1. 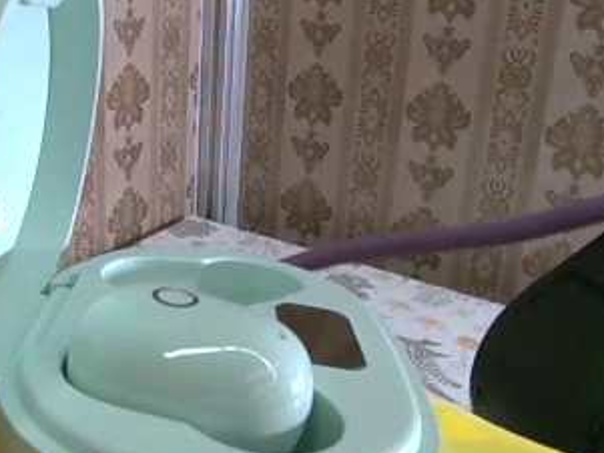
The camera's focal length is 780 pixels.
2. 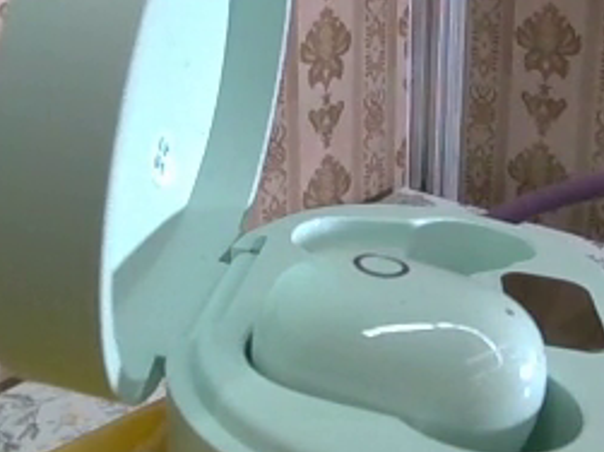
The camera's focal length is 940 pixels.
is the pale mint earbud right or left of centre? right
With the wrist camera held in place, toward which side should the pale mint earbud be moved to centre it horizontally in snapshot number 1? right
